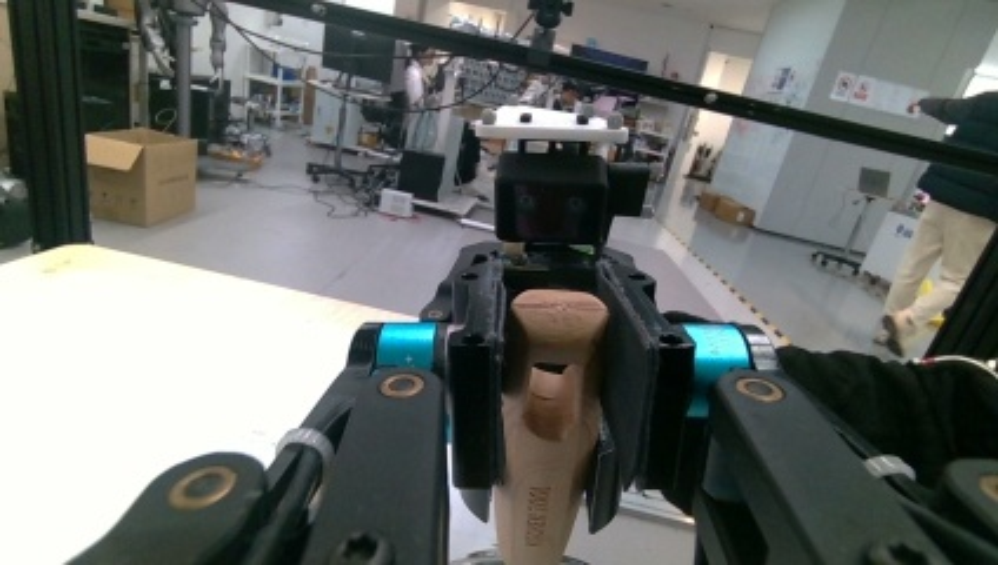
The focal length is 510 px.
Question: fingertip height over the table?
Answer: I'd estimate 228 mm.

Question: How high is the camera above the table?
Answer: It's 271 mm up.

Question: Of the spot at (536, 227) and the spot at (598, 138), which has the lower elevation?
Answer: It's the spot at (536, 227).

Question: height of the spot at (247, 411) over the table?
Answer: It's 0 mm up.

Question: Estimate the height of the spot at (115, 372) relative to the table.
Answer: Its height is 0 mm.

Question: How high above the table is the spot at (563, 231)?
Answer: It's 228 mm up.

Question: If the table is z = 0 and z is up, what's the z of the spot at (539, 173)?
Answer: Its height is 249 mm.

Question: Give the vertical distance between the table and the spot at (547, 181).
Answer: It's 247 mm up.

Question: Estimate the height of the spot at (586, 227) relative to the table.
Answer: Its height is 232 mm.

